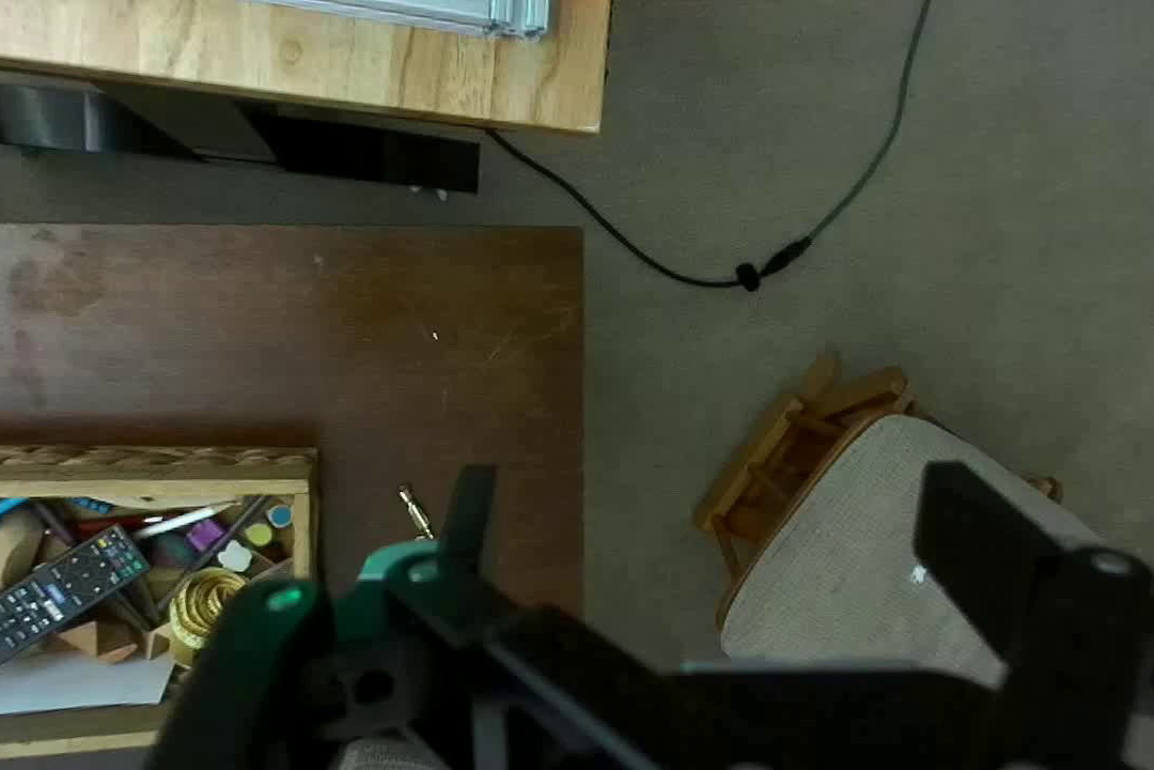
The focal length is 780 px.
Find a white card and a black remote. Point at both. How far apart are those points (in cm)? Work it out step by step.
White card: at (74, 684), depth ≈ 61.4 cm
Black remote: at (52, 594), depth ≈ 62.2 cm
Difference in the image plane ≈ 7.3 cm
Depth difference = 62.2 − 61.4 = 0.8 cm
Total distance = √(difference in the image plane² + depth difference²) = √(7.3² + 0.8²) = 7.3 cm
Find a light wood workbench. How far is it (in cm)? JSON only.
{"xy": [356, 65], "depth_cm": 45.0}
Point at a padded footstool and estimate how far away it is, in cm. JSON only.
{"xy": [838, 544], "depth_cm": 102.9}
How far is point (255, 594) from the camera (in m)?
0.11
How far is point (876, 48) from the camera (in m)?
1.33
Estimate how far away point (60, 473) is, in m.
0.55
